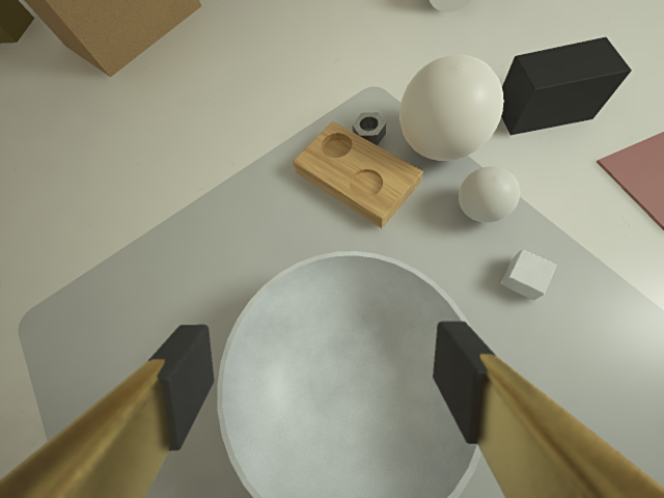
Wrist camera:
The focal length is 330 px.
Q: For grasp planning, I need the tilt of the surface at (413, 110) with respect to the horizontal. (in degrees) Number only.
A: 63
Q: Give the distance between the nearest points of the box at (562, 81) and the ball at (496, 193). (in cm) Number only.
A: 5.8
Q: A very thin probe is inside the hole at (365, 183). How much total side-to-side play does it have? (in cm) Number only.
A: 2.7
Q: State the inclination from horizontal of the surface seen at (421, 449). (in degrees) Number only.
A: 43
